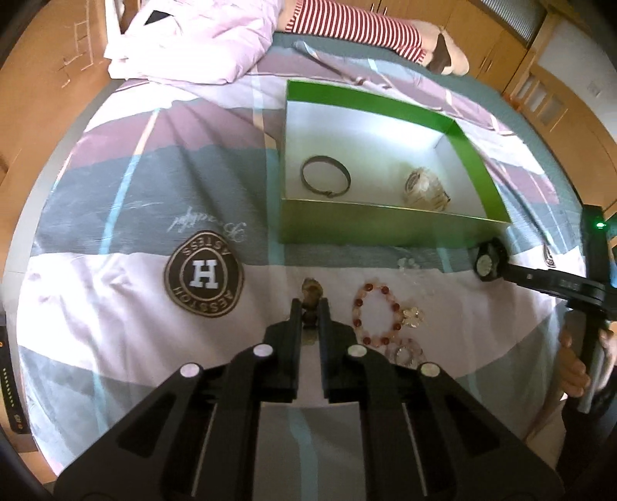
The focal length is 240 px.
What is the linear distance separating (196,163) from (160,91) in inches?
9.92

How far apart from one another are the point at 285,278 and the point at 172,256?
0.114 meters

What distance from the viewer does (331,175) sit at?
27.9 centimetres

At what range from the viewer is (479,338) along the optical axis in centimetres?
21.6

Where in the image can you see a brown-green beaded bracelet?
[312, 289]

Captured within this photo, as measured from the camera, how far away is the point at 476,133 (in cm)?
46.0

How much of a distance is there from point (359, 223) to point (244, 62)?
39.4 cm

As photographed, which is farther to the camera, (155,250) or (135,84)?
(135,84)

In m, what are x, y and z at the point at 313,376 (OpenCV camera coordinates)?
(0.004, 0.112, 0.180)

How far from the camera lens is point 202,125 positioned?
281mm

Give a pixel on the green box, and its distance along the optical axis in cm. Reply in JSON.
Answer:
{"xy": [385, 231], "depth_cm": 21.5}

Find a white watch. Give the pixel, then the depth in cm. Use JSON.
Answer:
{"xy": [424, 189], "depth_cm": 25.4}

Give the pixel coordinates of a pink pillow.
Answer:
(185, 39)

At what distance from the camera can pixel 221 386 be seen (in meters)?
0.066

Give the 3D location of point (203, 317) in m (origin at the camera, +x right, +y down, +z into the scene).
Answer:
(-0.092, 0.063, 0.186)

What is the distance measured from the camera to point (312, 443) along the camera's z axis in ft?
0.496

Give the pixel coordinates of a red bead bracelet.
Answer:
[376,312]

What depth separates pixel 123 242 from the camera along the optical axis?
0.655 feet

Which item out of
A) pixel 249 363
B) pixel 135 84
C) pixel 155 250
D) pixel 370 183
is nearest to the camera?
pixel 249 363

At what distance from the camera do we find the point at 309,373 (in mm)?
181

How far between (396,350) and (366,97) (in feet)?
1.040

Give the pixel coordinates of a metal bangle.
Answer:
(326, 177)

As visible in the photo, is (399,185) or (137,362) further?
(399,185)
